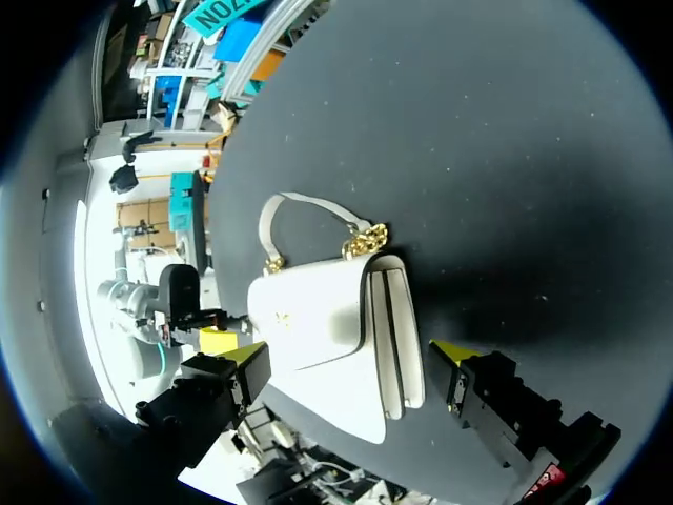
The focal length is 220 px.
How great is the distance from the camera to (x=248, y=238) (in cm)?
37.4

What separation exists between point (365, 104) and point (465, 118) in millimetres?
93

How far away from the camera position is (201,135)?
8.077 ft

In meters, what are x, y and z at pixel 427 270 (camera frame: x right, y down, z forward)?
(0.053, 0.006, 0.144)

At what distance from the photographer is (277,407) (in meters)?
0.42

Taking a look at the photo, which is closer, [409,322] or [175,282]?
[409,322]

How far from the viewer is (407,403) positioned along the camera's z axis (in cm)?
15.9

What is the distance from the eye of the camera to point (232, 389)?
68 millimetres

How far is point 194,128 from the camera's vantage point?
2314mm

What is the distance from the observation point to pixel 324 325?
14.5 cm

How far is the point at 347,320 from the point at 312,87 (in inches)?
10.33

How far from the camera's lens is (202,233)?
45.87 inches

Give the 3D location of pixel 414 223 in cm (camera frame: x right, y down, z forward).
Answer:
(4.6, -2.6, 14.8)

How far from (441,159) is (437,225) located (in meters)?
0.04

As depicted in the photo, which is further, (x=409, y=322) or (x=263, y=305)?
(x=263, y=305)

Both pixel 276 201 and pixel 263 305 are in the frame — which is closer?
pixel 263 305

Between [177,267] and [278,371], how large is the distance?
205 mm
